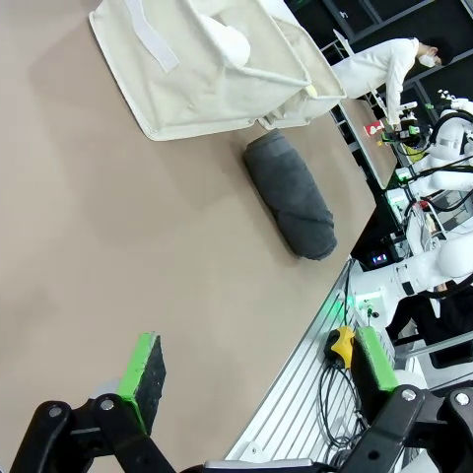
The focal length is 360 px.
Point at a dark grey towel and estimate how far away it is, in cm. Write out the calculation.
Position in the image: (280, 174)
Edges: (260, 138), (325, 257)
Size in pixels = sqrt((325 - 260)^2 + (257 - 138)^2) = 136 px
Actual size ≈ 20.4 cm
Distance = focal length * actual size / size in pixels = 360 * 20.4 / 136 = 54.0 cm
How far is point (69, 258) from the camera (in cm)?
26.8
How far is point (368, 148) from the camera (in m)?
2.11
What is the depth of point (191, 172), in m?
0.44
